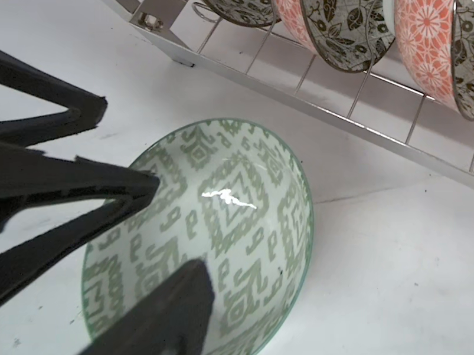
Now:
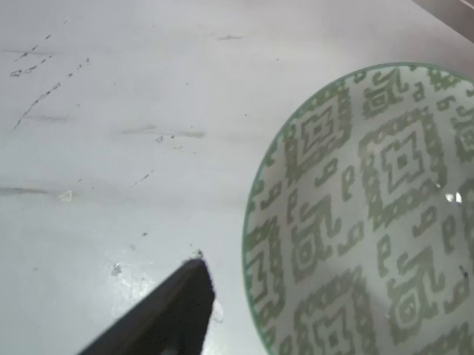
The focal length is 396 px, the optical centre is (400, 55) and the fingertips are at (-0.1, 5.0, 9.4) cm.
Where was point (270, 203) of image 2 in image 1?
[109, 245]
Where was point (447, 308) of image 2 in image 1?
[265, 301]
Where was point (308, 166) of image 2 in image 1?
[149, 215]
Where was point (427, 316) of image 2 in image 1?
[250, 311]
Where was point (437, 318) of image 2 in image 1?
[257, 310]
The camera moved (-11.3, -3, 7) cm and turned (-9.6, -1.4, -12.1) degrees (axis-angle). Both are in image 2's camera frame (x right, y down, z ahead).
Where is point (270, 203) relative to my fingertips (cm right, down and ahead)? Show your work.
Match in image 1: (109, 245)
Lens distortion: small
Corrected for the turn = (109, 245) rotated by (9.6, 1.4, 12.1) degrees = (113, 109)
Disparity in x = 113 − 270 = -157 px
Pixels from centre = 113 − 400 = -287 px
Depth = (focal length × move right − pixels from centre × move ahead) ÷ disparity = (396 × (-11.3) − (-287) × 7) ÷ (-157) = (-4474.8 − (-2009)) ÷ (-157) = -2465.8 ÷ (-157) = 15.7 cm
Right of the camera ≈ -5.2 cm
Down from the camera ≈ 5.5 cm
Offset = (right, down, depth) − fingertips = (-5.2, 5.5, 15.7) − (-0.1, 5.0, 9.4) = (-5.1, 0.5, 6.3) cm
Between the fingers? no
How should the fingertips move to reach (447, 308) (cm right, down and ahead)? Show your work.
Match in image 1: (265, 301)
Lens distortion: small
Corrected for the turn = (265, 301) rotated by (9.6, 1.4, 12.1) degrees = (248, 187)
Disparity in x = 248 − 447 = -199 px
Pixels from centre = 248 − 400 = -152 px
Depth = (focal length × move right − pixels from centre × move ahead) ÷ disparity = (396 × (-11.3) − (-152) × 7) ÷ (-199) = (-4474.8 − (-1064)) ÷ (-199) = -3410.8 ÷ (-199) = 17.1 cm
Right of the camera ≈ 2.0 cm
Down from the camera ≈ 10.3 cm
Offset = (right, down, depth) − fingertips = (2.0, 10.3, 17.1) − (-0.1, 5.0, 9.4) = (2.1, 5.3, 7.7) cm
Between the fingers? no
